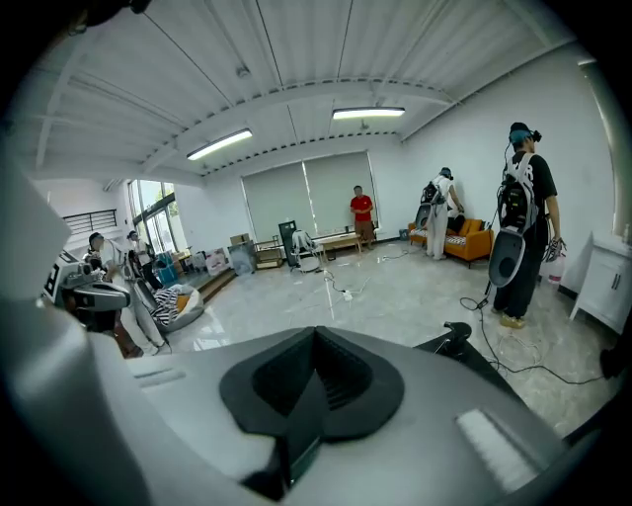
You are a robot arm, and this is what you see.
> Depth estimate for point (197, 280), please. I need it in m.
3.251 meters
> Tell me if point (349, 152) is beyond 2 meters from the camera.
Yep
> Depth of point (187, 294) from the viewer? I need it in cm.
221.7 centimeters
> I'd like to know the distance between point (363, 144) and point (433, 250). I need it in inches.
130.1 inches
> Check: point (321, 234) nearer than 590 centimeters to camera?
Yep
